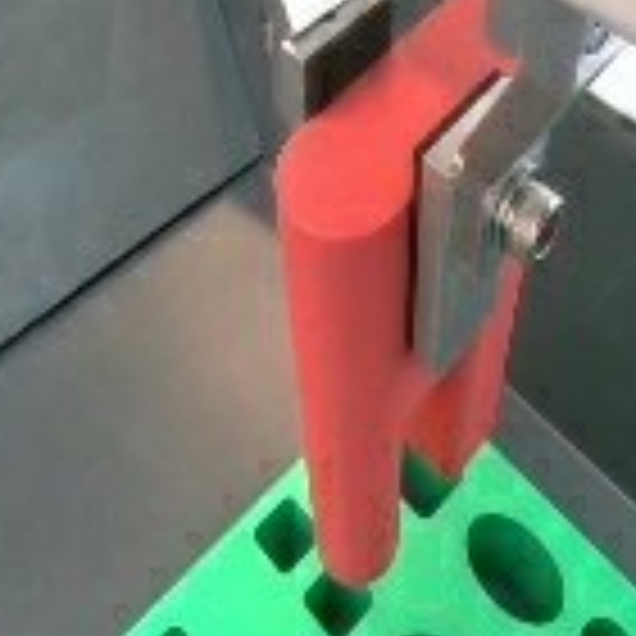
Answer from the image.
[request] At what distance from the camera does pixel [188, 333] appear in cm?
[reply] 50.7 centimeters
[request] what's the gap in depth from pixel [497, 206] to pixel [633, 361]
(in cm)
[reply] 29.6 centimeters
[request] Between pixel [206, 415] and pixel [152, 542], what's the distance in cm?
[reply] 7.6 centimeters
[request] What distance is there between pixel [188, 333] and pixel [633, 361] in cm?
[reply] 29.4 centimeters
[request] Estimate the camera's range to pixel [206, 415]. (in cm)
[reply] 46.9 centimeters
